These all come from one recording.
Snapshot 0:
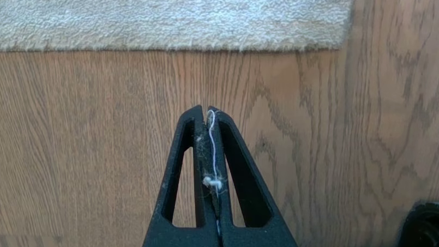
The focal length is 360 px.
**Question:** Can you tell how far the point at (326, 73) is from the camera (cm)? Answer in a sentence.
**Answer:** From the lens, the point at (326, 73) is about 45.5cm away.

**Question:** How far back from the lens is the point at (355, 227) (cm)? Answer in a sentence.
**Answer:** The estimated depth of the point at (355, 227) from the camera is 54.6cm.

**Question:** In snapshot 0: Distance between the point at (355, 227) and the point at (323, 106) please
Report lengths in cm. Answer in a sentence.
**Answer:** A string stretched from the point at (355, 227) to the point at (323, 106) would measure 20.2cm.

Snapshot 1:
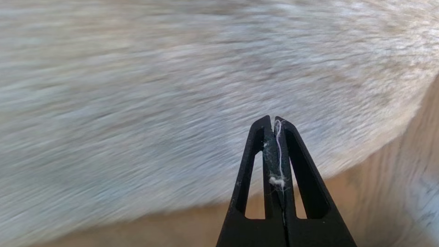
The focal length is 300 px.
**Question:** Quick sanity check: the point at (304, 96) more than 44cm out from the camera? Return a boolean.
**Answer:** False

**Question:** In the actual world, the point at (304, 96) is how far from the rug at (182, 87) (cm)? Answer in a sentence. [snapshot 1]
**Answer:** The straight-line distance between the point at (304, 96) and the rug at (182, 87) is 8.1cm.

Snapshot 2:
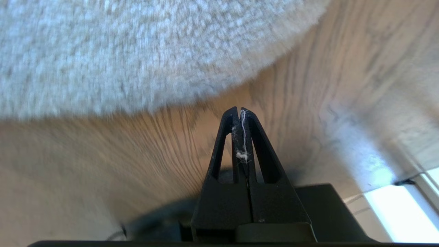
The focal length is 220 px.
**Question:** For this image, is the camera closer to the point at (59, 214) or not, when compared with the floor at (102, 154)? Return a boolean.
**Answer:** False

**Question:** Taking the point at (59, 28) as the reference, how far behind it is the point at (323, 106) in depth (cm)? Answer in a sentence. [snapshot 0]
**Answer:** Taking the point at (59, 28) as the reference, the point at (323, 106) is farther away by 7.5cm.

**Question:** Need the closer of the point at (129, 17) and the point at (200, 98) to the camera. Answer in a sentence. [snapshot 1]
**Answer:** Of the point at (129, 17) and the point at (200, 98), the camera is closer to the point at (129, 17).

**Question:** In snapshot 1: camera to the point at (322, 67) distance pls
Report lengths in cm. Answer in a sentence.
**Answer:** The point at (322, 67) sits 19.2cm from the camera.

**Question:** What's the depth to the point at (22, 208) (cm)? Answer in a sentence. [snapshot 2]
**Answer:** Along the camera's viewing axis, the point at (22, 208) is 31.2cm out.

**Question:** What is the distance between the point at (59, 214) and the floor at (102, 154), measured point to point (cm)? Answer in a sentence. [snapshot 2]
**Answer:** In the real scene, the point at (59, 214) and the floor at (102, 154) are separated by 19.4cm, point to point.

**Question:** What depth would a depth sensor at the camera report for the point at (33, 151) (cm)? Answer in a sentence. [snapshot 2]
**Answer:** The depth of the point at (33, 151) is 22.4cm.

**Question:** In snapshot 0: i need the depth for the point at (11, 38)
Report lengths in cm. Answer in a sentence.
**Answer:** The estimated depth of the point at (11, 38) from the camera is 39.5cm.

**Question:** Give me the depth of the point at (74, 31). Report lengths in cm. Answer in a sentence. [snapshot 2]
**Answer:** The point at (74, 31) appears at a camera distance of 12.8cm.

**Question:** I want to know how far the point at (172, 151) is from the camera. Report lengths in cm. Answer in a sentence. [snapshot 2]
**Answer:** From the lens, the point at (172, 151) is about 30.6cm away.

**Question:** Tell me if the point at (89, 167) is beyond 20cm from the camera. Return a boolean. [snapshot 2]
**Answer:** True

